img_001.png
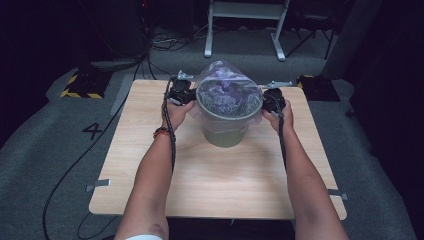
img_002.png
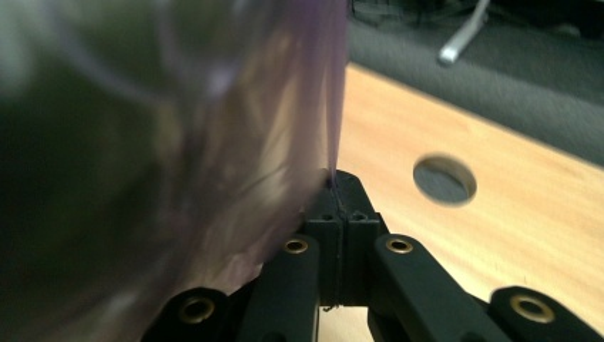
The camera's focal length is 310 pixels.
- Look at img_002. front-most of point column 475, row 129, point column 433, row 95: point column 475, row 129
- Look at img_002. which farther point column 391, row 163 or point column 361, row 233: point column 391, row 163
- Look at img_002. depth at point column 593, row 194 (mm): 239
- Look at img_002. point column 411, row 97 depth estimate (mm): 305
